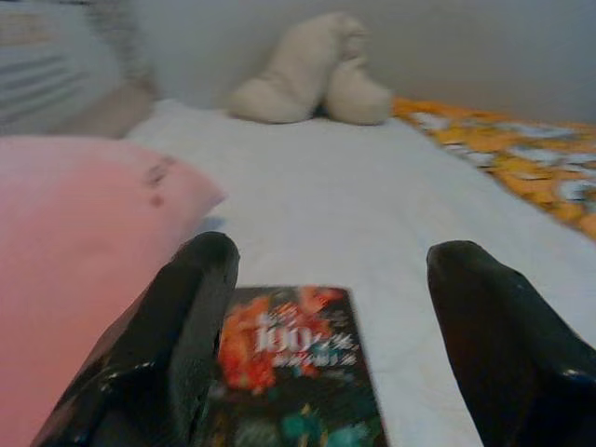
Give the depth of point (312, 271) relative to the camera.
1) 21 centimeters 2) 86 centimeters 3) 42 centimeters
3)
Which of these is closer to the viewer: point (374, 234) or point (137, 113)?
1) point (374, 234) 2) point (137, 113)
1)
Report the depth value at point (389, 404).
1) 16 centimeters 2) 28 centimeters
2)
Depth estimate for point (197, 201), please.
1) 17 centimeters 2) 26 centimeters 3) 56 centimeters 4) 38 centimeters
4)
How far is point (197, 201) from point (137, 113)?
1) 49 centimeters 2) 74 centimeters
2)
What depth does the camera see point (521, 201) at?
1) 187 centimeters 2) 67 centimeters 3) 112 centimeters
2)
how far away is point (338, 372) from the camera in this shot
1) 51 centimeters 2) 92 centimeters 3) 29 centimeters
3)
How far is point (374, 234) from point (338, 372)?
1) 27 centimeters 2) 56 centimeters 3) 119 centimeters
1)
